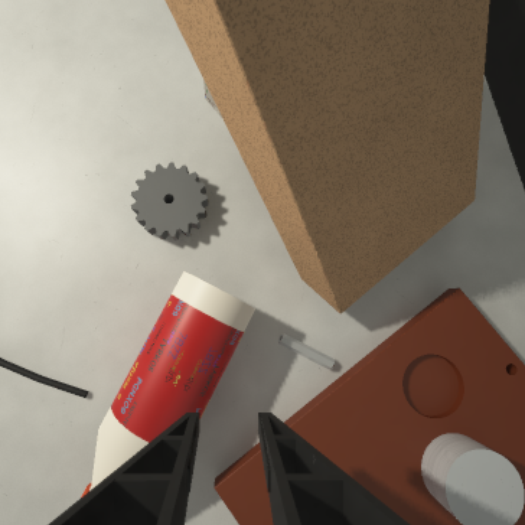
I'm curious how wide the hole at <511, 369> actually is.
7 mm
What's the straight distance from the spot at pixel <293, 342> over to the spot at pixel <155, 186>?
135 mm
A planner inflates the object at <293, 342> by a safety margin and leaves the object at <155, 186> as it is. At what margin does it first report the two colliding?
89 mm
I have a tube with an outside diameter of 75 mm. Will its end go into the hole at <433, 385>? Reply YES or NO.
NO
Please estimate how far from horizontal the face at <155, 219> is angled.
1 degree
